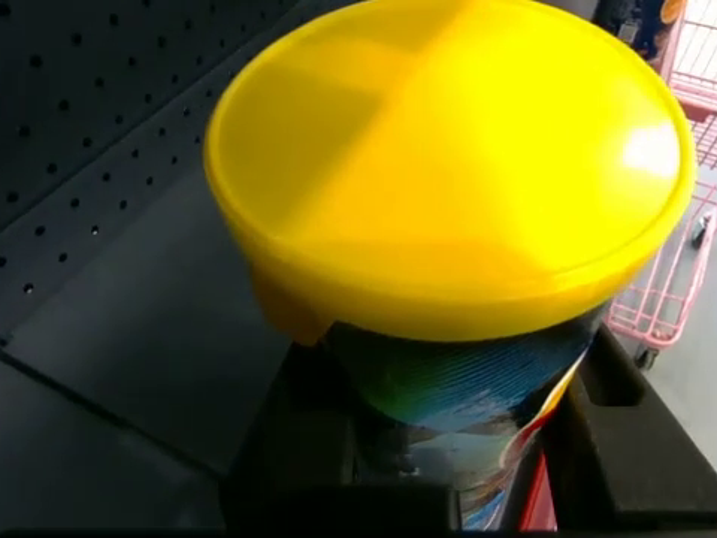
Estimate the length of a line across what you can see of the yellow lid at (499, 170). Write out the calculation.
Actual span ≈ 6.5 cm
Endpoints: (206, 170), (693, 170)
Span in pixels = 693 - 206 = 487 px
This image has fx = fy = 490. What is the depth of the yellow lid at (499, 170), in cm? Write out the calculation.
Distance = focal length × actual span / span in pixels = 490 × 6.5 / 487 = 6.5 cm
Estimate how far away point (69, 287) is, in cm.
30.2
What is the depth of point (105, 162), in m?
0.303
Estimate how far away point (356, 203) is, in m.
0.062
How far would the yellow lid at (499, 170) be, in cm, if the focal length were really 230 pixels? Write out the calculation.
Distance = focal length × actual span / span in pixels = 230 × 6.5 / 487 = 3.1 cm
